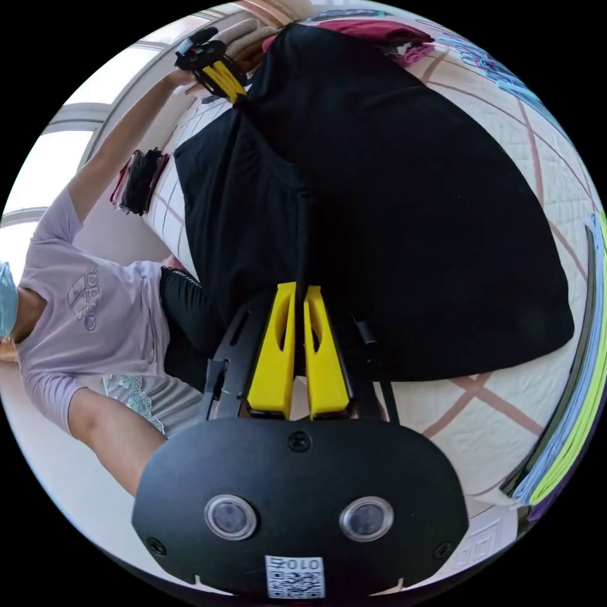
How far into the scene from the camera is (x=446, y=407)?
0.133 metres

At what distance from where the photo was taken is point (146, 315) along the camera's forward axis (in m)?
0.446

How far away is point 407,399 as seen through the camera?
6.53 inches

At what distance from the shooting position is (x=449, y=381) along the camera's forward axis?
0.132m

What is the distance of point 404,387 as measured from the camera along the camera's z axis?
164mm

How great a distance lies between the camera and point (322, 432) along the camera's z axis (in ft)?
0.151
